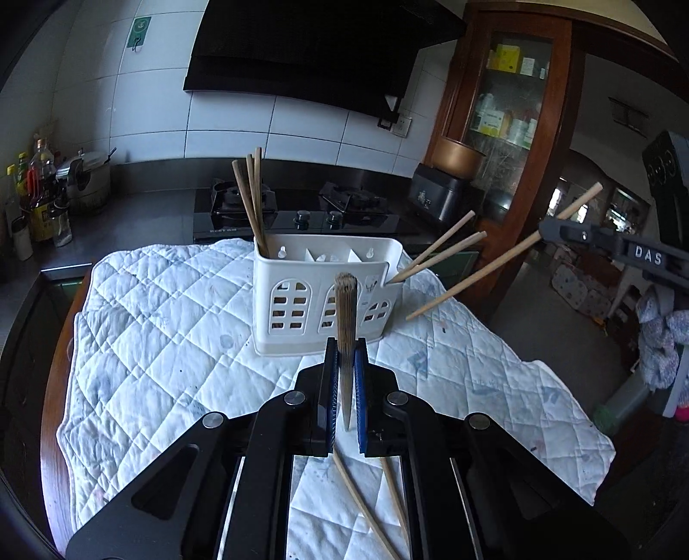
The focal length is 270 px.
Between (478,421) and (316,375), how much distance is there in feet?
0.197

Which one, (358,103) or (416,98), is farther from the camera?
(416,98)

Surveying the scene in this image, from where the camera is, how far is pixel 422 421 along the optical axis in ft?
0.223

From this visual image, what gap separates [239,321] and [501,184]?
1.226m

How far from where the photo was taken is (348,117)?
1.006 meters

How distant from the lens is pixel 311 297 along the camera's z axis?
292 millimetres

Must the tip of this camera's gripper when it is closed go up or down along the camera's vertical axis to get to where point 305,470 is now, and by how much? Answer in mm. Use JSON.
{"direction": "down", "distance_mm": 154}

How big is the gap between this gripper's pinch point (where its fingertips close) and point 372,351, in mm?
262

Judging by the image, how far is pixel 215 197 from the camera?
673mm

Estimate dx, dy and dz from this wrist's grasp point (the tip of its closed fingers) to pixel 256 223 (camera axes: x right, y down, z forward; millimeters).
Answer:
(-95, -92, 132)

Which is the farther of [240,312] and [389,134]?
[389,134]

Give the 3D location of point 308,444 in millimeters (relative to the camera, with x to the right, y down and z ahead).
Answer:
(-11, 49, 67)

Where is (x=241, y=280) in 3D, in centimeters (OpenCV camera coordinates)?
(-18.4, 0.3, 43.8)

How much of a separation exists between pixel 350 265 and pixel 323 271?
3.0 cm

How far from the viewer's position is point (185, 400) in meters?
0.234

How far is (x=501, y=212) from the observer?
3.494ft

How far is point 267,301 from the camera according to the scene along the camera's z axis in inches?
10.98

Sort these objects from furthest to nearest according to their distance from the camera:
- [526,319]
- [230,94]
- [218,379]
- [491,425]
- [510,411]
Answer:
[526,319] > [230,94] > [510,411] > [218,379] > [491,425]

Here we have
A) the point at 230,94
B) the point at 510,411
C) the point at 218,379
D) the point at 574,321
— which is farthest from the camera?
the point at 574,321

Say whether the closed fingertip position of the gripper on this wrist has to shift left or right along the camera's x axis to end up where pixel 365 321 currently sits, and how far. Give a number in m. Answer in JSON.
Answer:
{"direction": "right", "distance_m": 0.025}

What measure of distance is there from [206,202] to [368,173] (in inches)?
29.98

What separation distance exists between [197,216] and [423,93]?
3.900ft

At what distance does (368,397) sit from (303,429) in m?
0.024

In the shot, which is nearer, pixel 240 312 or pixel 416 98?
pixel 240 312

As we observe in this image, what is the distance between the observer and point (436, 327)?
18.01 inches

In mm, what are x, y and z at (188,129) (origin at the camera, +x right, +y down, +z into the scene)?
(-582, -547, 735)

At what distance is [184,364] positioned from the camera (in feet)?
0.890
